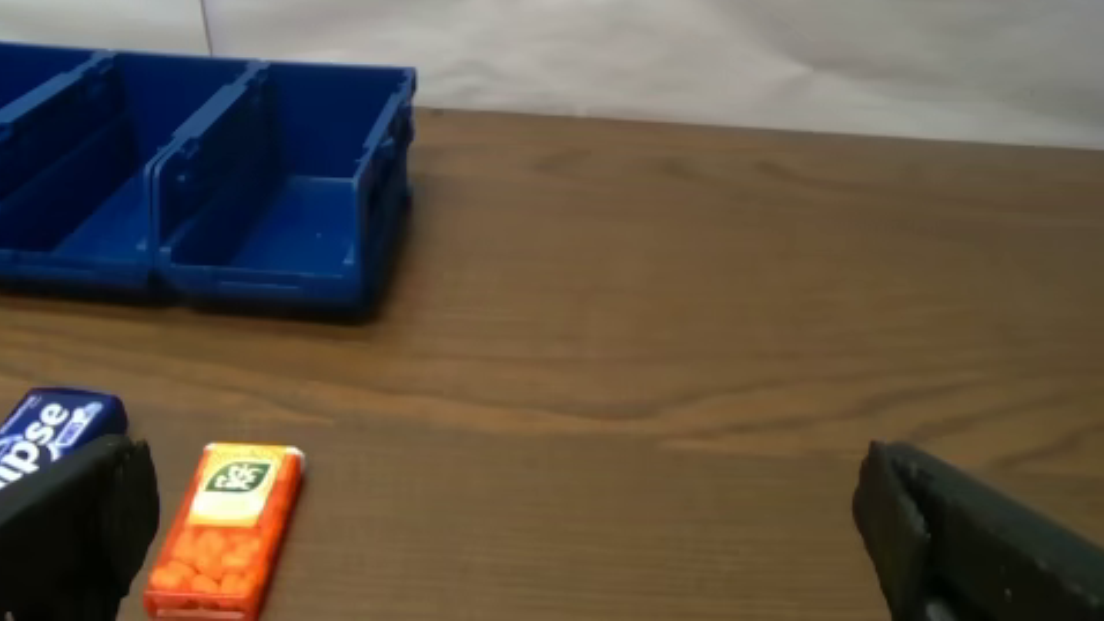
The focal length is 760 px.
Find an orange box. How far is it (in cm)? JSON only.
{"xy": [225, 527], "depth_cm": 26.1}
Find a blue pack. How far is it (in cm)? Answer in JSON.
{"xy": [17, 449], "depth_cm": 27.2}
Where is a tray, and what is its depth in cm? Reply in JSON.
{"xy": [102, 169], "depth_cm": 46.2}
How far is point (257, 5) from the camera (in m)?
0.58
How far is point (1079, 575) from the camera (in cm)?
6.4
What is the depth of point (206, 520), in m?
0.26
